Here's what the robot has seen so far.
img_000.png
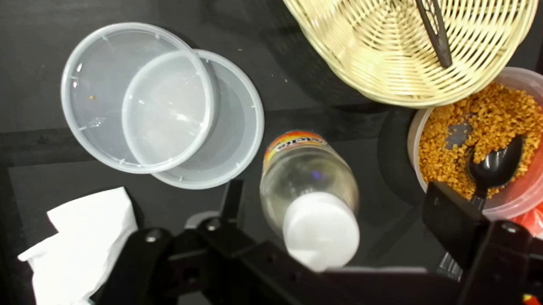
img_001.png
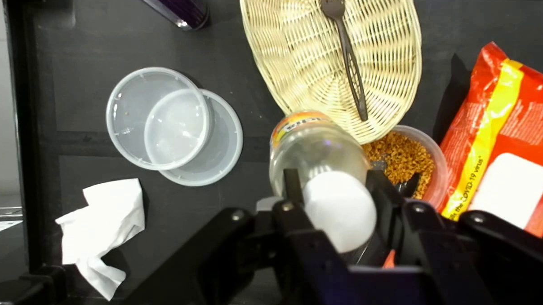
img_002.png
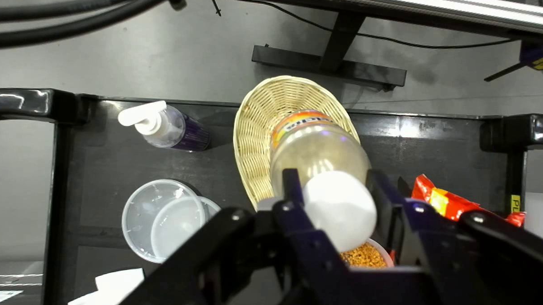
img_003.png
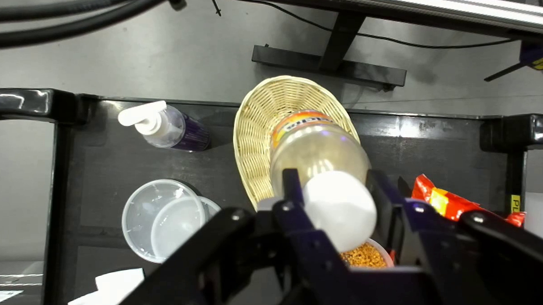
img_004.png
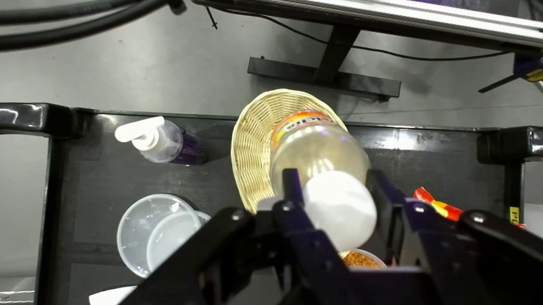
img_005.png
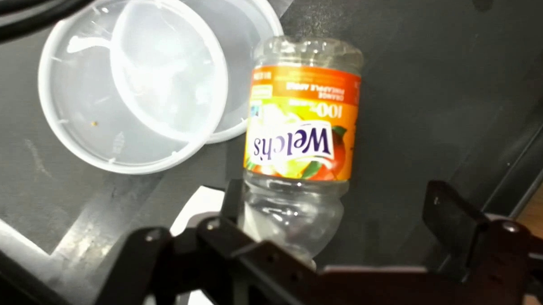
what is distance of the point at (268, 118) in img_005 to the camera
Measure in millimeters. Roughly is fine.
168

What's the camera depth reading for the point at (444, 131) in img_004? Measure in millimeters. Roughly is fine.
485

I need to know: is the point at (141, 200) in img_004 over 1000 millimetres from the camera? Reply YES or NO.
NO

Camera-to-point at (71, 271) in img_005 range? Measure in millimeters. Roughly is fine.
235

